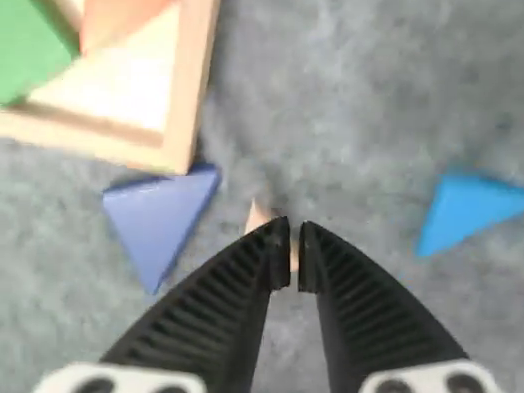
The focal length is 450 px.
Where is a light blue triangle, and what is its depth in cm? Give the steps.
Location: (475, 209)
Endpoints: (455, 173), (481, 229)
Size in pixels = sqrt((481 - 455)**2 + (229 - 173)**2) = 62 px
Actual size ~ 2.2 cm
Distance from the camera = focal length * actual size / size in pixels = 450 * 2.2 / 62 = 16.0 cm
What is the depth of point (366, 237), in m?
0.174
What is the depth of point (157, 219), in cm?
16.7
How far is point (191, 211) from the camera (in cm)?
16.6
